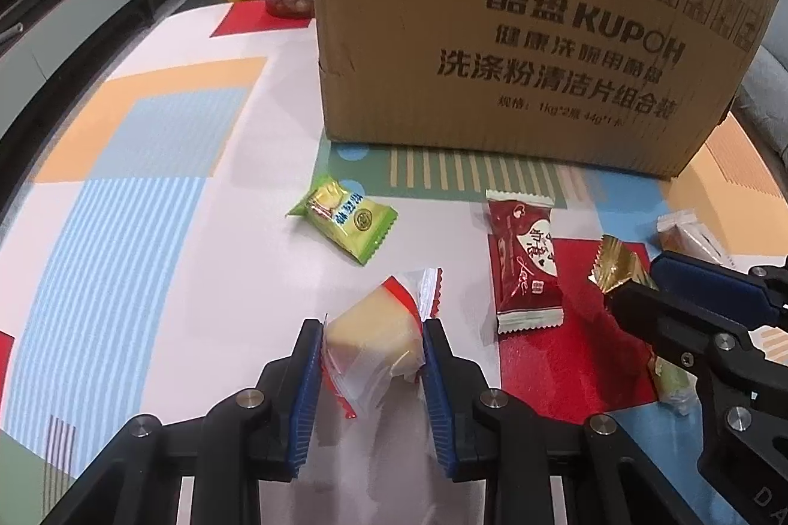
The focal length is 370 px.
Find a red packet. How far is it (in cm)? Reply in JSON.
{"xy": [526, 287], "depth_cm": 13.1}
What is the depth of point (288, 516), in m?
0.10
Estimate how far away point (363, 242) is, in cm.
15.6
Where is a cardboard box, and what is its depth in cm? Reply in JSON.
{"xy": [500, 0], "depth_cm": 11.4}
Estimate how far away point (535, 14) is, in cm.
11.6
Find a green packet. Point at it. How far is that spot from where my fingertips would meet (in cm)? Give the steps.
Where the fingertips would meet: at (370, 332), depth: about 13.1 cm
Green packet: at (346, 217), depth: about 15.5 cm
Ahead = object depth - fingertip depth = 15.5 - 13.1 = 2.4 cm
Right of the fingertips: about -1.0 cm
Down from the fingertips: about -4.3 cm
Distance = sqrt(ahead^2 + right^2 + down^2) = sqrt(2.4^2 + (-1.0)^2 + (-4.3)^2) = 5.0 cm
